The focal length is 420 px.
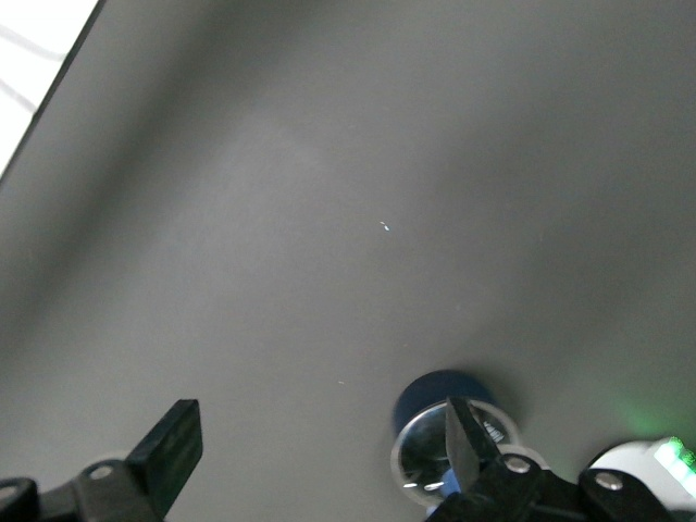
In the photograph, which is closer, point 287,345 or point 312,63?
point 312,63

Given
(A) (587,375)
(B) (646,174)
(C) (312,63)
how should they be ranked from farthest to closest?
(A) (587,375) > (B) (646,174) > (C) (312,63)

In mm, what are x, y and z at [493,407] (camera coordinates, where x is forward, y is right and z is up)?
(543, 183, -184)

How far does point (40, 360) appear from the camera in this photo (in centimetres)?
61.2

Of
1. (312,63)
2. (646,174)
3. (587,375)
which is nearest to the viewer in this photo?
(312,63)

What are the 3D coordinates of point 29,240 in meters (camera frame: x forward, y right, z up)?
(0.566, -0.436, 0.033)

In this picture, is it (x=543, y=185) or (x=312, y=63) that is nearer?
(x=312, y=63)

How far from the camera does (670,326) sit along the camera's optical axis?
23.75 inches

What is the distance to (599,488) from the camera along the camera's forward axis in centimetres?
9.4

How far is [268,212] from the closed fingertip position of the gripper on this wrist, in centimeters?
42.7

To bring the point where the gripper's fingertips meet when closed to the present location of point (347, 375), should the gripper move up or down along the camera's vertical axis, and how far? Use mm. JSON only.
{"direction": "down", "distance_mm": 100}

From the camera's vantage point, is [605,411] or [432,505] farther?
[605,411]

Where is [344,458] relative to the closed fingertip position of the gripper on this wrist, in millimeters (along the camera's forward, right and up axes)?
(495, -1, -241)

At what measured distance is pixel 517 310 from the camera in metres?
0.596

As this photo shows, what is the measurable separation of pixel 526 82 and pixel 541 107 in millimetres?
36

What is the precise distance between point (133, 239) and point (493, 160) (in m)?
0.489

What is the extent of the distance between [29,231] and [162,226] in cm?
18.0

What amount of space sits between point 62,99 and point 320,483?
654 millimetres

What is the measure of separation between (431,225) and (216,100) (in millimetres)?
316

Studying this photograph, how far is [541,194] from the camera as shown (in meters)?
0.554

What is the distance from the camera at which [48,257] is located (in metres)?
0.572

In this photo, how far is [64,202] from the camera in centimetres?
55.3

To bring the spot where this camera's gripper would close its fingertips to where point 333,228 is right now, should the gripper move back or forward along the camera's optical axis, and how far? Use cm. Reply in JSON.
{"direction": "forward", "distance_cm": 40.0}

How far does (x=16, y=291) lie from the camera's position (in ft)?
1.917

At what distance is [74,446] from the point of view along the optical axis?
65.0 cm

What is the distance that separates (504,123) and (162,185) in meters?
0.446

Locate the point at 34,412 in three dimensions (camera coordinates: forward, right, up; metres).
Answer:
(0.634, -0.482, -0.224)
